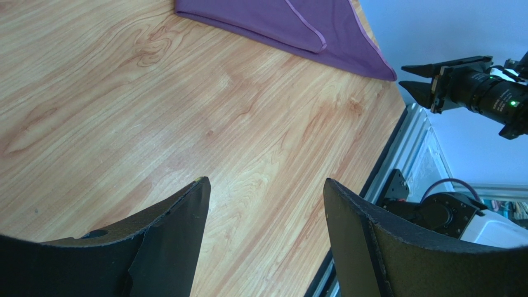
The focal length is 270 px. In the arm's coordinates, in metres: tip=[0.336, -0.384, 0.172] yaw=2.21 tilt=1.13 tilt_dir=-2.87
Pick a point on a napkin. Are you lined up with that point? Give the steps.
Napkin: pixel (335, 41)
Spot straight below the gripper: (175, 185)
Gap right in the picture ≈ 0.254 m
Gap up in the picture ≈ 0.243 m
Picture right, in the arm's axes = (cos(yaw), sin(yaw)) = (cos(2.21), sin(2.21)) = (-0.597, 0.803)
Picture up, in the arm's axes = (-sin(yaw), cos(yaw)) = (-0.803, -0.597)
Move = gap right · picture right + gap up · picture up = 0.254 · (-0.597, 0.803) + 0.243 · (-0.803, -0.597) = (-0.347, 0.059) m
New position = tip + move = (0.336, -0.384) + (-0.347, 0.059) = (-0.011, -0.325) m
Length of the move = √((-0.347)² + 0.059²) = 0.352 m
Lined up (within 0.02 m)? 0.352 ≥ 0.02, so no
